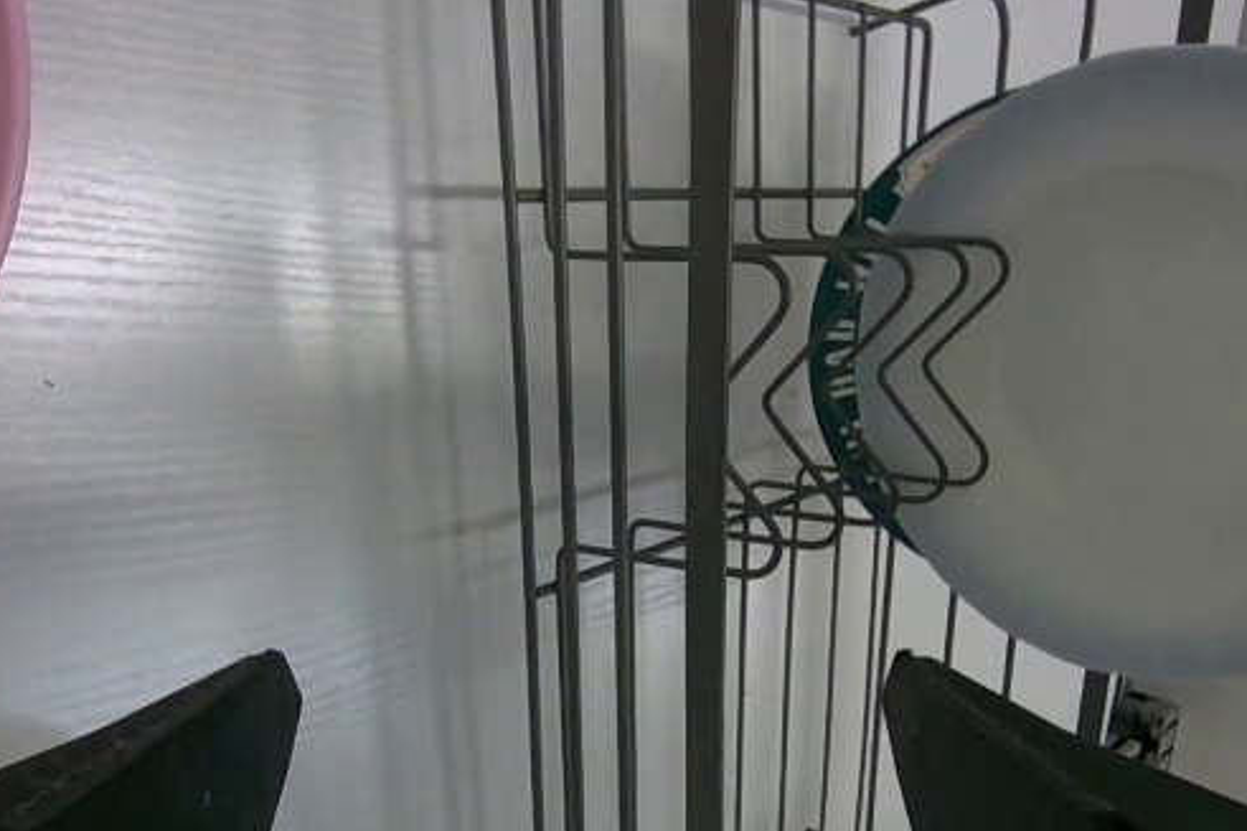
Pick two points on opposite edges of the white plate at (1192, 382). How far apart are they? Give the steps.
True span ≈ 18.5 cm
Opposite edges: (1163, 49), (1163, 677)
Span in the image = 677 − 49 = 628 px
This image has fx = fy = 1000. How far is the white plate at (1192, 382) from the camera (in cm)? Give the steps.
Distance = focal length × true span ÷ span in the image = 1000 × 18.5 ÷ 628 = 29.5 cm
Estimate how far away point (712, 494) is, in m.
0.20
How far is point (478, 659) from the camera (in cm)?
30.9
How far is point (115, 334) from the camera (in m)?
0.21
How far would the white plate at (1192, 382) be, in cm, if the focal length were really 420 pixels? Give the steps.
Distance = focal length × true span ÷ span in the image = 420 × 18.5 ÷ 628 = 12.4 cm
